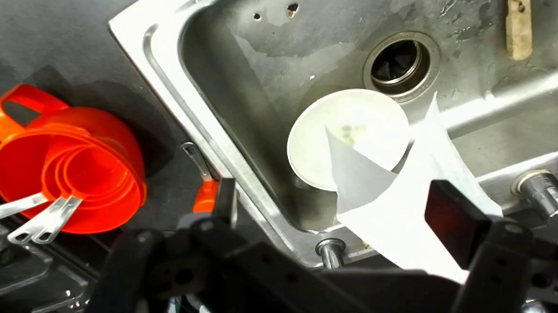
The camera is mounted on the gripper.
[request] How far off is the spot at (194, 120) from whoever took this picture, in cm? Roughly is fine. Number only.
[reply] 40
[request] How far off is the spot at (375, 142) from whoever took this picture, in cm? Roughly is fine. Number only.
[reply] 54
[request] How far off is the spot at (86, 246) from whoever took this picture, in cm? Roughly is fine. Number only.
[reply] 45
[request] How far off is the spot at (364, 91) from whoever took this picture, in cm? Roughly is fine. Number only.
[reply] 46
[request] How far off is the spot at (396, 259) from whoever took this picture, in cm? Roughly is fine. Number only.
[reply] 28
